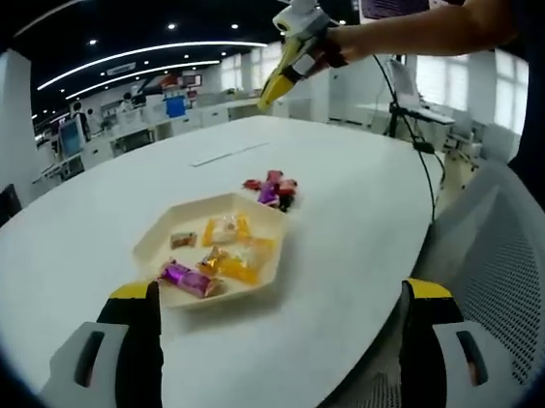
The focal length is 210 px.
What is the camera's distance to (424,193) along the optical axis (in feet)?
1.210

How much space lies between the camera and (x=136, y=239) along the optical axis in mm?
296

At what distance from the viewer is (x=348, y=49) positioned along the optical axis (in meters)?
0.246

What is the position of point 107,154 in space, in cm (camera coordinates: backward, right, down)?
(-165.3, -181.0, -52.4)

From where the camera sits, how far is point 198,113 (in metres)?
2.299

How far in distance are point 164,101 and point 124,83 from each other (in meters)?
4.936

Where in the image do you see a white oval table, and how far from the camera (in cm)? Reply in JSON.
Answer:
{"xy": [340, 257], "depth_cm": 25.2}

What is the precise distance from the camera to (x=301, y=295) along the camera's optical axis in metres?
0.209

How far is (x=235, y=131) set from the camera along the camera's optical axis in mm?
954

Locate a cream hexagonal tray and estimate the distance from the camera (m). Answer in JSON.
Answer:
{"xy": [150, 238], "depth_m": 0.261}

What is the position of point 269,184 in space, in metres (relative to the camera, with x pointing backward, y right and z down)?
(-0.390, -0.005, -0.038)

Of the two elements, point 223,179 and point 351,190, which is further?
point 223,179

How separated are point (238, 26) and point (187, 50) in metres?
1.932

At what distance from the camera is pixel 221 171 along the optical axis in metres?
0.522

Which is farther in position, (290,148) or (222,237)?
(290,148)

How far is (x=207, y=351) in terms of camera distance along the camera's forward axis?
0.153 metres

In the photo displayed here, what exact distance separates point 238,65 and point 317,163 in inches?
253.31

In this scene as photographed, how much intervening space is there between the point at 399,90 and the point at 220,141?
0.870 m

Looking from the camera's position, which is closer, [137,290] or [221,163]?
[137,290]
